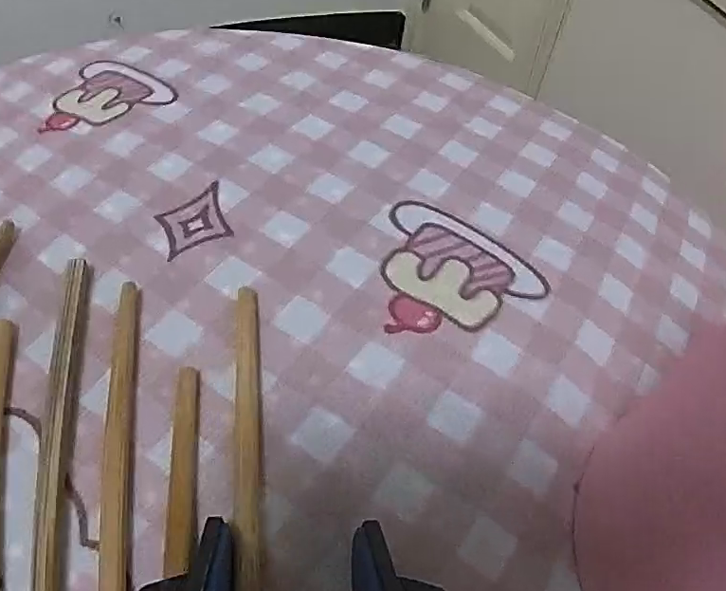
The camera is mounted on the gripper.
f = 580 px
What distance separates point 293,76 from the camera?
0.232 m
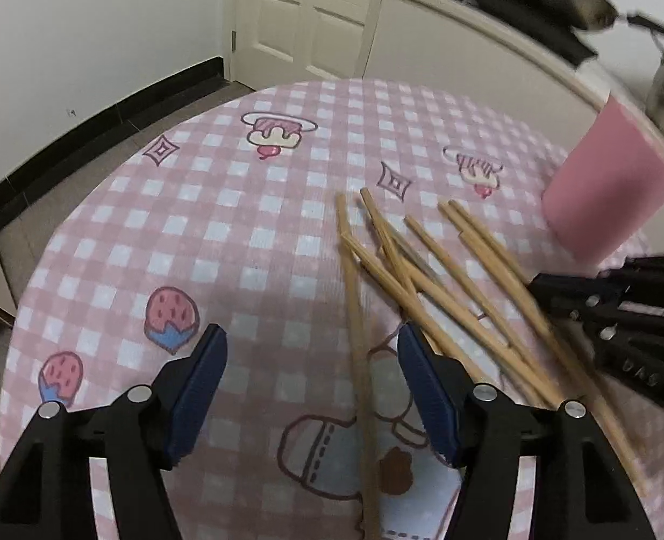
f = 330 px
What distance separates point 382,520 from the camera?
0.109 m
